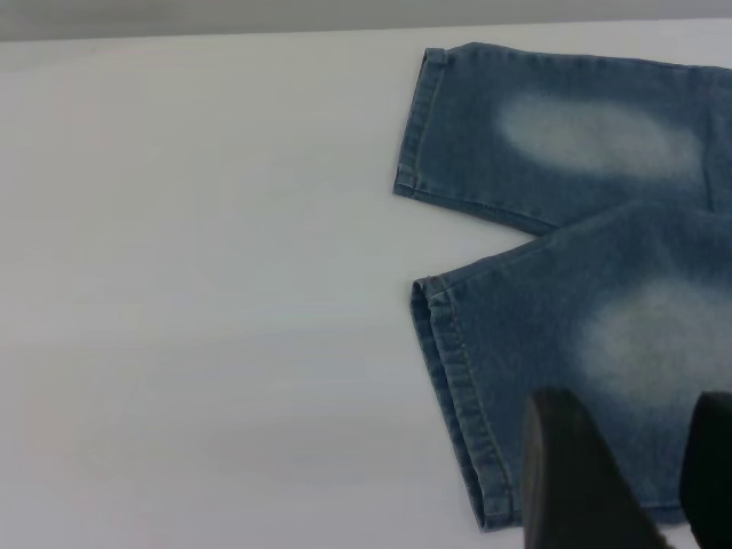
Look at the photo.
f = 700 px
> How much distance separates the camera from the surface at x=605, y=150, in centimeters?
60.4 cm
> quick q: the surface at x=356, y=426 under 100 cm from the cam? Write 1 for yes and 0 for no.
1
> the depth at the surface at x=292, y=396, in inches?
18.5 in
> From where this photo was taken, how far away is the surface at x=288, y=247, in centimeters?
54.1 cm
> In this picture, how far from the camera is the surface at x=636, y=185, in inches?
22.8 in
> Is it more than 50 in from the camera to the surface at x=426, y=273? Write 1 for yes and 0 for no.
0
